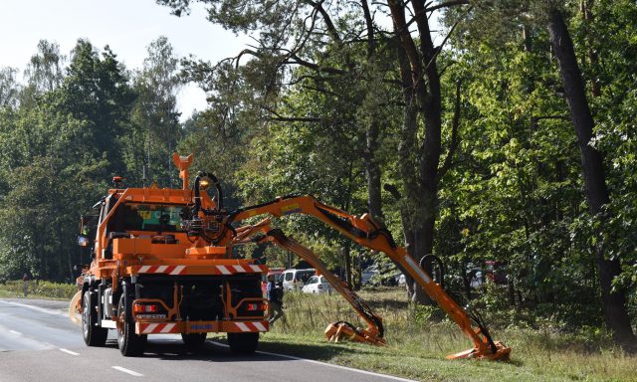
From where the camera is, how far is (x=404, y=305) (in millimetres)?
39469

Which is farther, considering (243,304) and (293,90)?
(293,90)

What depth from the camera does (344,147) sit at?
2902 centimetres

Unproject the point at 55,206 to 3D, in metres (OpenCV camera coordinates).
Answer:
(-21.01, 1.23, 77.69)

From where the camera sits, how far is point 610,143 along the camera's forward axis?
2203 cm

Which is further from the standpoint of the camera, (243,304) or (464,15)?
(464,15)

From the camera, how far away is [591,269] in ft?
94.6

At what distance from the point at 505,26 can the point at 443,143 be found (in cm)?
1765

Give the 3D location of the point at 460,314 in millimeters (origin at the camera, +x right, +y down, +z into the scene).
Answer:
(2557, 2234, 17547)

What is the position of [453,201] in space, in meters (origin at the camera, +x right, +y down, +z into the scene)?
(5.25, 0.41, 37.91)

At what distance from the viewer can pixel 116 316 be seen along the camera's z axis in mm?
18000

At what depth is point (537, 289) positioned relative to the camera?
30219 mm

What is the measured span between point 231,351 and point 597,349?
9275mm

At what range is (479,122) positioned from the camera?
35.9 m

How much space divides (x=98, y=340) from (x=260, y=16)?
10.5m

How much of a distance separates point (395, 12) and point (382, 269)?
21.1 meters

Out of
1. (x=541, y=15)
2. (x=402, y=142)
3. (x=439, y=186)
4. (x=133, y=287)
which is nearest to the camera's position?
(x=133, y=287)

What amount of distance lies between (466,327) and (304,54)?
44.6ft

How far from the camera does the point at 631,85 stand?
79.9 feet

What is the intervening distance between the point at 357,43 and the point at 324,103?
279cm

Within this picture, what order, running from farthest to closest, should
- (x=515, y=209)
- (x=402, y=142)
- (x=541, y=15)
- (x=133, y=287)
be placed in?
(x=515, y=209) > (x=402, y=142) > (x=541, y=15) > (x=133, y=287)

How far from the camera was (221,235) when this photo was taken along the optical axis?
60.1 feet

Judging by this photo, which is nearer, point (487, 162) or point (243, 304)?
point (243, 304)
